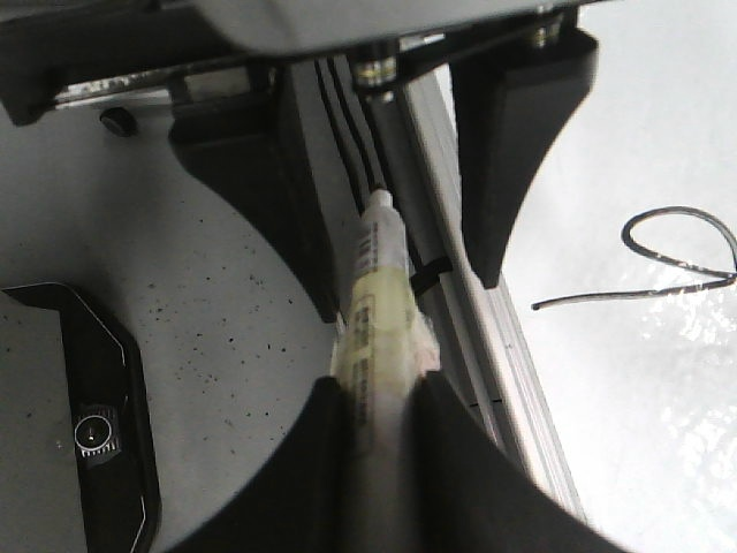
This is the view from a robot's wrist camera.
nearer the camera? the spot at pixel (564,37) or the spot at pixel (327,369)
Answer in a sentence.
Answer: Pretty sure it's the spot at pixel (564,37).
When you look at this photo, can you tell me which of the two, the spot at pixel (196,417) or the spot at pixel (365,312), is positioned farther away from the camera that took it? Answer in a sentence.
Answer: The spot at pixel (196,417), it's more distant.
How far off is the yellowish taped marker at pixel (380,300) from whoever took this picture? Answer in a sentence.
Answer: I'd say 0.126 metres.
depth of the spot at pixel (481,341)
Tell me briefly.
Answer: Depth: 0.309 metres.
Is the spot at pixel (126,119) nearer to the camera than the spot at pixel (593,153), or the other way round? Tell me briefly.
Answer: The spot at pixel (593,153), by the look of it.
